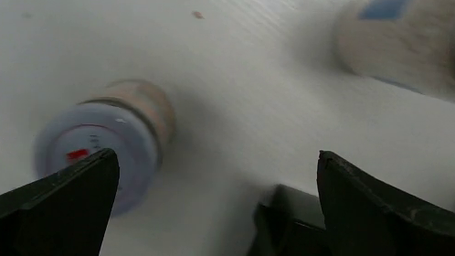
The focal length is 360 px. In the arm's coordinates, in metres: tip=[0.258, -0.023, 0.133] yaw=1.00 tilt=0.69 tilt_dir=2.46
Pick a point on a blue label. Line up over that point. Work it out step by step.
Blue label: pixel (388, 6)
Going straight down, the gripper lands at: (208, 106)
Gap right in the picture ≈ 0.099 m
Gap up in the picture ≈ 0.067 m
Picture right, in the arm's axes = (cos(yaw), sin(yaw)) = (cos(1.00), sin(1.00)) = (0.540, 0.841)
Picture up, in the arm's axes = (-sin(yaw), cos(yaw)) = (-0.841, 0.540)
Move = gap right × picture right + gap up × picture up = 0.099 × (0.540, 0.841) + 0.067 × (-0.841, 0.540) = (-0.003, 0.119) m
New position = tip + move = (0.258, -0.023) + (-0.003, 0.119) = (0.255, 0.096) m
Length of the move = √((-0.003)² + 0.119²) = 0.119 m
Lined up already (within 0.02 m)? 0.119 ≥ 0.02, so no
